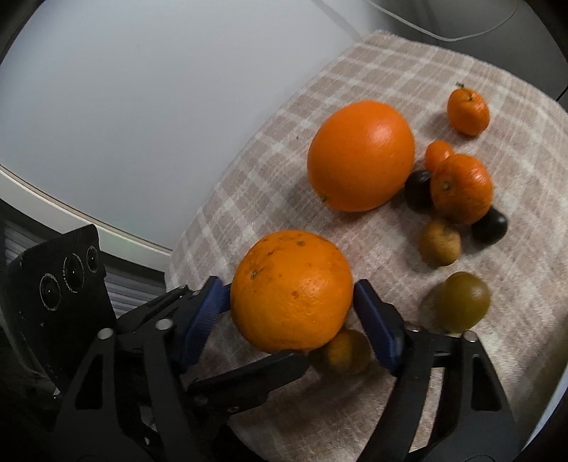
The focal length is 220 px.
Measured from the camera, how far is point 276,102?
242 mm

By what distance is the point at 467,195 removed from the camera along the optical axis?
8.3 centimetres

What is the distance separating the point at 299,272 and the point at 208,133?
20.4 centimetres

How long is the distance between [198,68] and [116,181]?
16.3cm

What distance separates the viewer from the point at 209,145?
0.779 feet

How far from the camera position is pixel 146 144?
199mm

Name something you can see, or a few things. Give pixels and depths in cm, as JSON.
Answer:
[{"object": "blurred small fruit", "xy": [344, 352], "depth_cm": 9.8}, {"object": "speckled orange", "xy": [291, 284], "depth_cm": 9.9}]

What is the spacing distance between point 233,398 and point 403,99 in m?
0.26

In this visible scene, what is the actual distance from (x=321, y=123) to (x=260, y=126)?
0.08 meters

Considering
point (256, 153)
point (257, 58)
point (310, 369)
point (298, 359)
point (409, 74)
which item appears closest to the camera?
point (298, 359)

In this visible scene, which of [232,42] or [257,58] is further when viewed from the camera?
[257,58]

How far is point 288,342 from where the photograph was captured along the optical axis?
9.5cm

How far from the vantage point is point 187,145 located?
0.23m

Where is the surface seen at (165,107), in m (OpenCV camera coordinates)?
(-0.129, -0.125, 0.185)

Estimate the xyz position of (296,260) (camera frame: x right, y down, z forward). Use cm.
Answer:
(0.6, 1.8, 10.6)

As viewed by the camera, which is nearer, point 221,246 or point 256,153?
point 221,246

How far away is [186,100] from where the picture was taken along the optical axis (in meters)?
0.19

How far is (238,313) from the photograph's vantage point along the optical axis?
0.11 m
